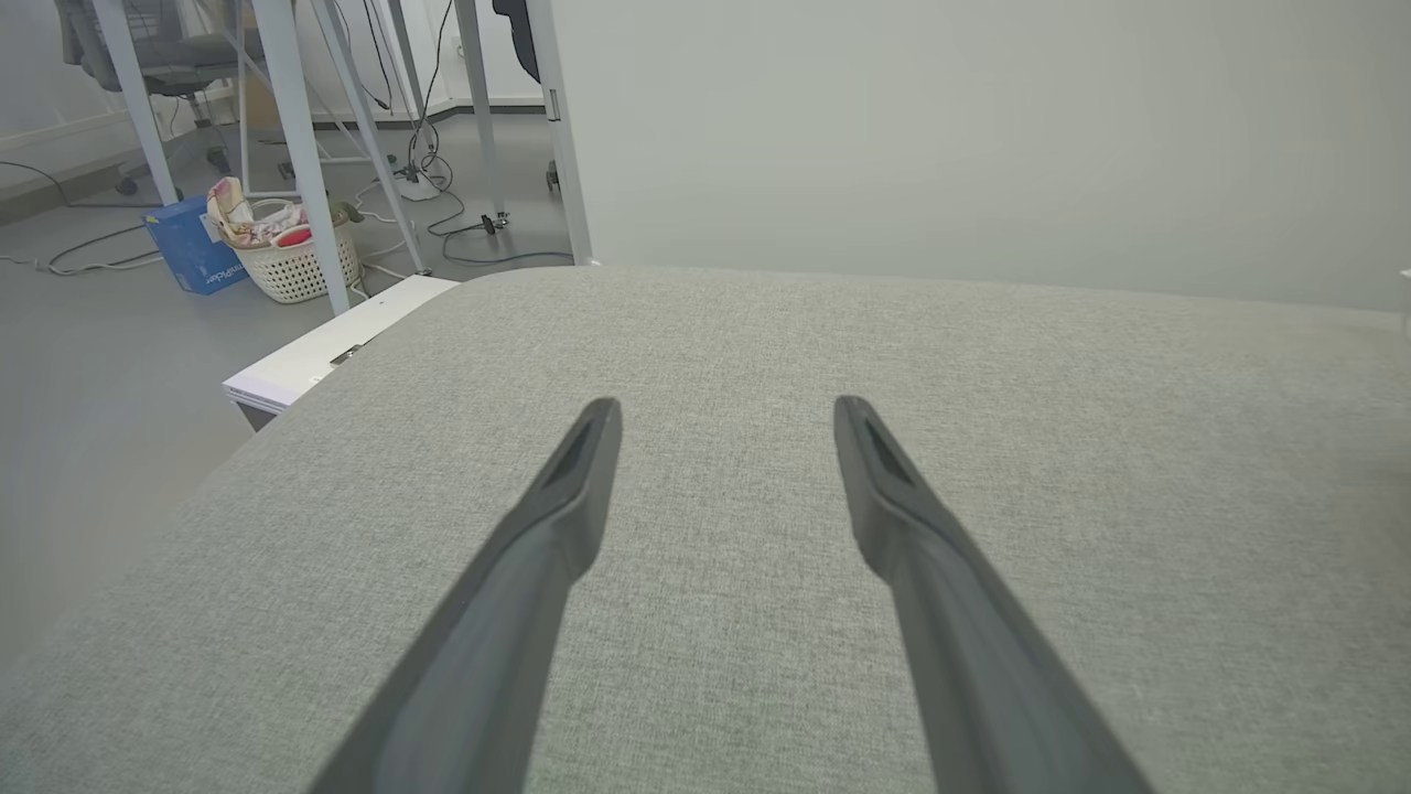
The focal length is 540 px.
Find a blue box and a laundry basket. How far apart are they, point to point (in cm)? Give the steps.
Blue box: pixel (187, 243), depth ≈ 119.9 cm
Laundry basket: pixel (292, 257), depth ≈ 116.3 cm
Gap in the image plane ≈ 29.2 cm
Depth gap = 119.9 - 116.3 = 3.6 cm
Distance = √(gap in the image plane² + depth gap²) = √(29.2² + 3.6²) = 29.4 cm
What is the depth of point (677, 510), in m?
0.230
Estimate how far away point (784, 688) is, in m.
0.174
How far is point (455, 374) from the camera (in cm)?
33.0
